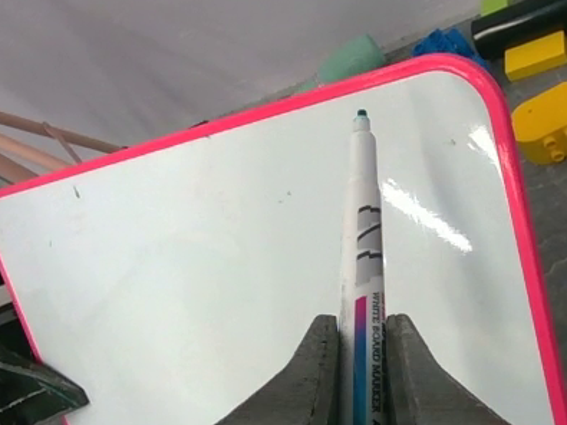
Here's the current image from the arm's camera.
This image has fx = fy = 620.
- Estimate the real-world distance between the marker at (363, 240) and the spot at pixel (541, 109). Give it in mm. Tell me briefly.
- Around 341 millimeters, point to point.
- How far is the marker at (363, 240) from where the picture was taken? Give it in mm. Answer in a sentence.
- It's 145 millimeters away.
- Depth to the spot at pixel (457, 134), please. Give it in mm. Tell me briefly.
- About 216 millimeters.
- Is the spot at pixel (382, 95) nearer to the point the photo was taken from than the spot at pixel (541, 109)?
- yes
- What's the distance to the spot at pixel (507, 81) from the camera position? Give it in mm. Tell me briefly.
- Depth: 507 millimeters.
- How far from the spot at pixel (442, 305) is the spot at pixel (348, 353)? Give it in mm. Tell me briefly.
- About 127 millimeters apart.
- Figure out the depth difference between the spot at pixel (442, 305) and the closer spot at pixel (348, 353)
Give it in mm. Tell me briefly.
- Around 116 millimeters deeper.
